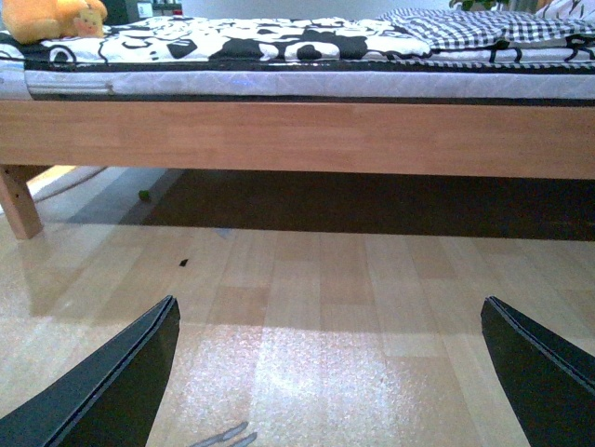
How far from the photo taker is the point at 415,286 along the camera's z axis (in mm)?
950

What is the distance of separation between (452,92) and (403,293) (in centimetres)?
48.7

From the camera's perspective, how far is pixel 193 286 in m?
0.951

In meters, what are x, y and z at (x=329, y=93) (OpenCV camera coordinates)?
(0.073, -0.307, 0.845)

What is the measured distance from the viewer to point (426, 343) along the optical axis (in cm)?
78.7

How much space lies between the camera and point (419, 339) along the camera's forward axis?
2.610ft

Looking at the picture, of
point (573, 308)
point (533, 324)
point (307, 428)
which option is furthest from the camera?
point (573, 308)

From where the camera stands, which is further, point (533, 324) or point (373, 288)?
point (373, 288)

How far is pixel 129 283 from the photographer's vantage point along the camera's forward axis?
957 millimetres

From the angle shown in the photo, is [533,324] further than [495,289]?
No

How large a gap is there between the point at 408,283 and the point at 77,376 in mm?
956

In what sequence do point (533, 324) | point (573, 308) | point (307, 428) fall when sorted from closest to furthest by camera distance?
point (533, 324), point (307, 428), point (573, 308)

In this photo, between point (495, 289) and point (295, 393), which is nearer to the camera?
point (295, 393)

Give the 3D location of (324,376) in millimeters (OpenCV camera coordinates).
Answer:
(52, 287, 714)

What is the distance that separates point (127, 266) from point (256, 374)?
52.2 cm

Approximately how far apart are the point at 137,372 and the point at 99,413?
13mm

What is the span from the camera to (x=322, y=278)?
977 millimetres

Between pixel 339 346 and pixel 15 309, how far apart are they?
2.529 ft

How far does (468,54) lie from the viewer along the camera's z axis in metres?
0.817

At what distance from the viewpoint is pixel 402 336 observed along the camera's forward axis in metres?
0.805

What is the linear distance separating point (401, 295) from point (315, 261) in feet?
0.828

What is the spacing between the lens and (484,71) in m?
0.822

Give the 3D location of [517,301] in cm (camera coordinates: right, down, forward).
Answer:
(53.7, 17.9, 89.9)
